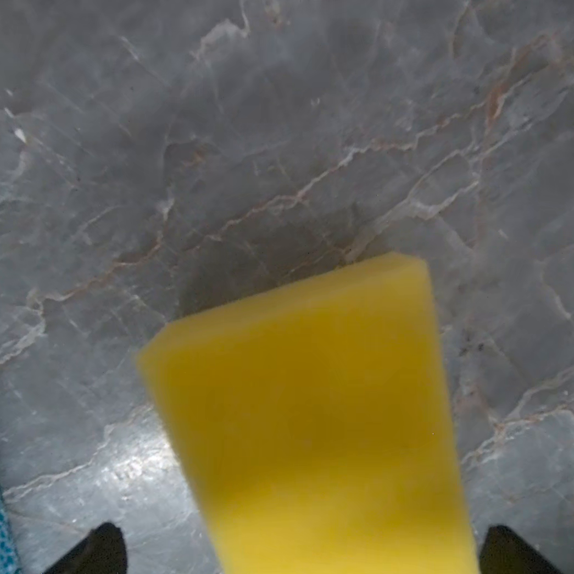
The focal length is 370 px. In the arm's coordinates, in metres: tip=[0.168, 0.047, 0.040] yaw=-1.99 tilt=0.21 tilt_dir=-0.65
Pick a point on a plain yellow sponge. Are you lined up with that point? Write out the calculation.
Plain yellow sponge: at (316, 428)
Spot straight below the gripper: (312, 534)
Error right in the image ≈ 0.000 m
Error up in the image ≈ 0.029 m
Image right, in the arm's axes = (cos(yaw), sin(yaw)) = (cos(-1.99), sin(-1.99)) = (-0.407, -0.913)
Image up, in the arm's axes = (-sin(yaw), cos(yaw)) = (0.913, -0.407)
Move = error right * image right + error up * image up = 0.000 * (-0.407, -0.913) + 0.029 * (0.913, -0.407) = (0.026, -0.012) m
Goal = tip + move = (0.168, 0.047) + (0.026, -0.012) = (0.194, 0.035) m
Length of the move = sqrt(0.026^2 + (-0.012)^2) = 0.029 m
Lined up (within 0.02 m)? 0.029 >= 0.02, so no
